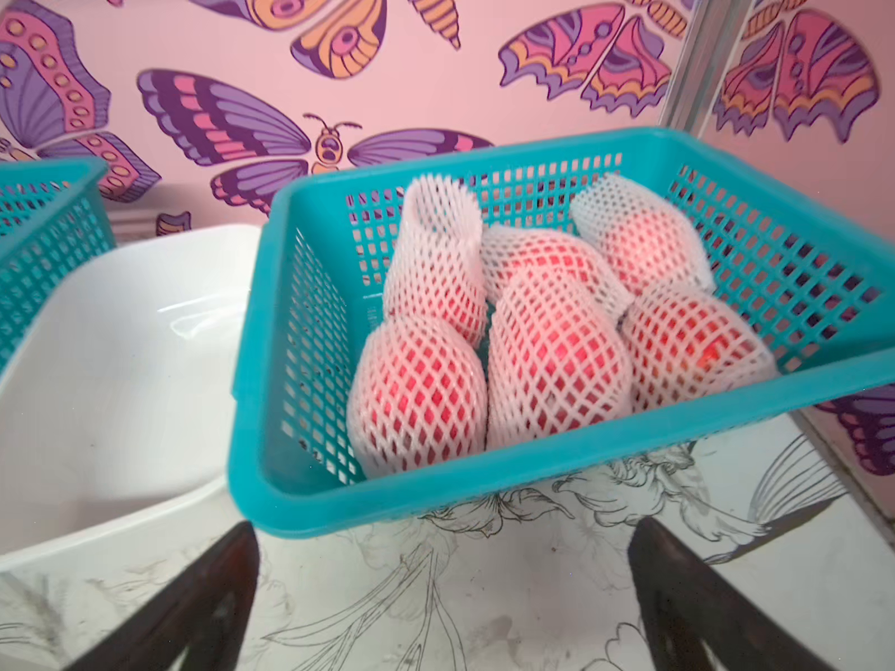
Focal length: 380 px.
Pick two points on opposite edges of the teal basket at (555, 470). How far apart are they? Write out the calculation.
Actual span ≈ 35.0 cm
Edge pixels: (235, 373), (872, 235)
Span in the image = √((872 - 235)² + (373 - 235)²) = 652 px
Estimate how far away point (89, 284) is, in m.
0.299
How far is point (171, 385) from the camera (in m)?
0.299
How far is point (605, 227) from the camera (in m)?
0.312
